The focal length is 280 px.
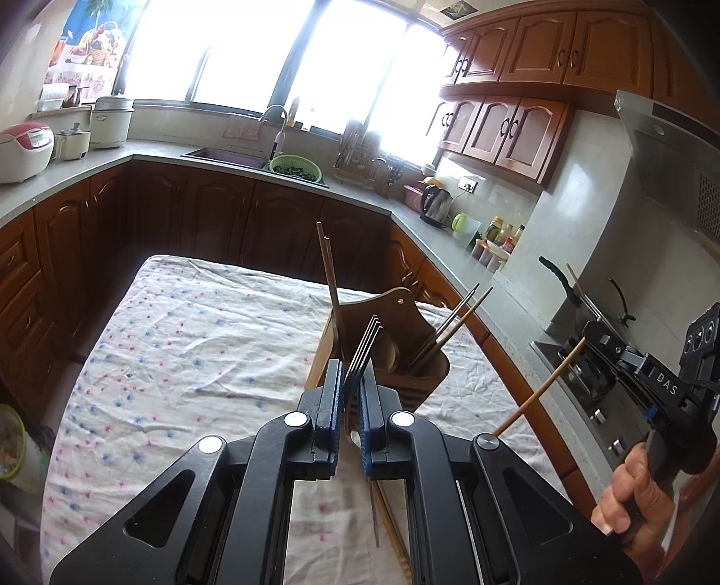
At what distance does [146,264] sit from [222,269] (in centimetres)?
16.7

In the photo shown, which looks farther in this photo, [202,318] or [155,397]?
[202,318]

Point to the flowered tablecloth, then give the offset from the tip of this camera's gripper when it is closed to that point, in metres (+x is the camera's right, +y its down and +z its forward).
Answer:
[203,338], offset (-0.214, 0.029, 0.244)

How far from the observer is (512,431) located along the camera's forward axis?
419mm

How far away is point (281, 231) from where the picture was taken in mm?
1366

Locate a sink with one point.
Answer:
(225, 155)

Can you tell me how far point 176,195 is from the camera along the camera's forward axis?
44.49 inches

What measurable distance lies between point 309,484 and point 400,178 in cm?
183.3

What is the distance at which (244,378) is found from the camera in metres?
0.348

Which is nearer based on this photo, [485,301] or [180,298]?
[180,298]

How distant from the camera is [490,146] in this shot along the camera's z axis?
110.5cm

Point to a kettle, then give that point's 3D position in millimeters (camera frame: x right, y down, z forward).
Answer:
[437,203], at (525, -535, 1489)

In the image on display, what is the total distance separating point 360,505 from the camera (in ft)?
0.823

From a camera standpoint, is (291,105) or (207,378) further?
(291,105)

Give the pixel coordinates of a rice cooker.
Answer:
(23, 149)

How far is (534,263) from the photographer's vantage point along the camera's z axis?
2.913 ft

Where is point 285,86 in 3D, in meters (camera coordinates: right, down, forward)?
(-0.425, -1.448, 1.494)

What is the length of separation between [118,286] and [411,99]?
2.349 meters

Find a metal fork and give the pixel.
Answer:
(367,342)

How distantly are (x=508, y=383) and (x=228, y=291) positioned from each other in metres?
0.682

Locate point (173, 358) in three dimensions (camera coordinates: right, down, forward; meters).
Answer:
(-0.238, 0.086, 0.322)

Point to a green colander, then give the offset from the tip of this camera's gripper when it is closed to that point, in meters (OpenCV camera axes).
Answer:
[297,169], offset (-0.286, -0.776, 1.370)

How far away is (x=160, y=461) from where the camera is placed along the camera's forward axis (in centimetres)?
20.5
